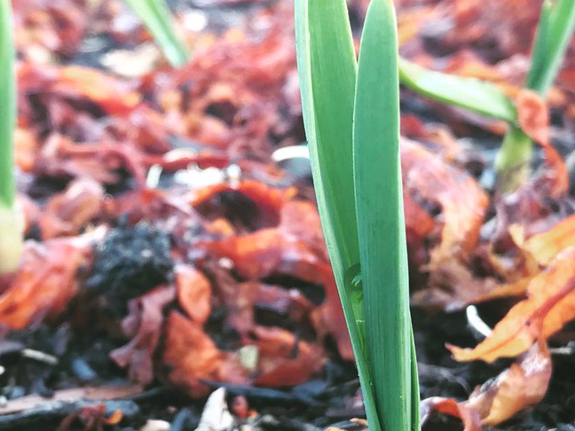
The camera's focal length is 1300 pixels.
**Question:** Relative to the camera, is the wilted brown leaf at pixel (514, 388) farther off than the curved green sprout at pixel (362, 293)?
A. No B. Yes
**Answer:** B

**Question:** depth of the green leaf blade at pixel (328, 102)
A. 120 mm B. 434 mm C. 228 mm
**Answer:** C

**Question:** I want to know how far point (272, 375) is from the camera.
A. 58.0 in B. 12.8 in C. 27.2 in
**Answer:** B

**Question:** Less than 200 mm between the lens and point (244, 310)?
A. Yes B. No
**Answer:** B

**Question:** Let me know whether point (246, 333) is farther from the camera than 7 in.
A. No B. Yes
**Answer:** B

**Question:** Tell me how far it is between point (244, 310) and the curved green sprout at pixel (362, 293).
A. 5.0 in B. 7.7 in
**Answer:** A

